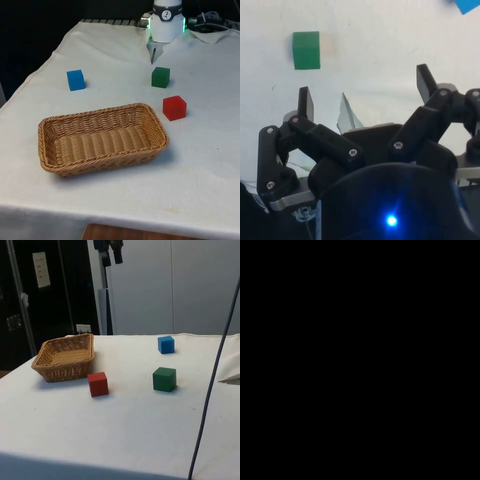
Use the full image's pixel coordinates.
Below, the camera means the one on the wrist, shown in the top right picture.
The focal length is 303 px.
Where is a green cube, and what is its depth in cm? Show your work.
Pixel: (307, 49)
Opposite edges: (305, 31), (306, 69)
Size in the image = sqrt((306 - 305)^2 + (69 - 31)^2) = 38 px
Actual size: about 6.9 cm
Distance from the camera = focal length * actual size / size in the image = 303 * 6.9 / 38 = 55.0 cm
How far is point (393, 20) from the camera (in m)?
0.56
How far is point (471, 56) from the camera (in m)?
0.62
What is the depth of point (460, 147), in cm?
85.7
